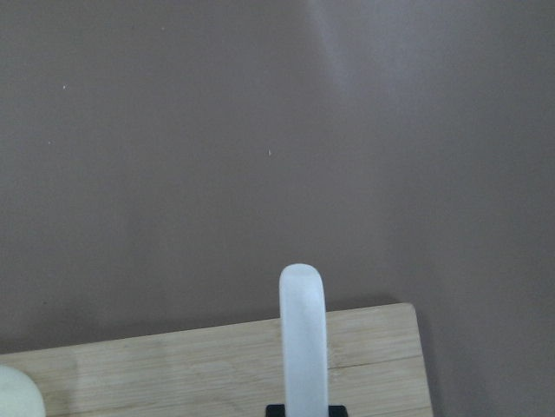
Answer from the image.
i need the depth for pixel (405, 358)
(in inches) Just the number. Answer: 10
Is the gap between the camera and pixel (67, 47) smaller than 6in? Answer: no
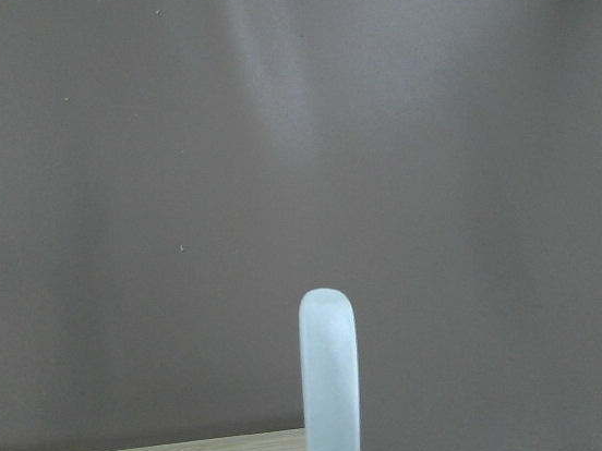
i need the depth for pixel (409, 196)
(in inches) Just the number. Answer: 14
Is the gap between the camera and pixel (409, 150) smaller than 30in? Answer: yes
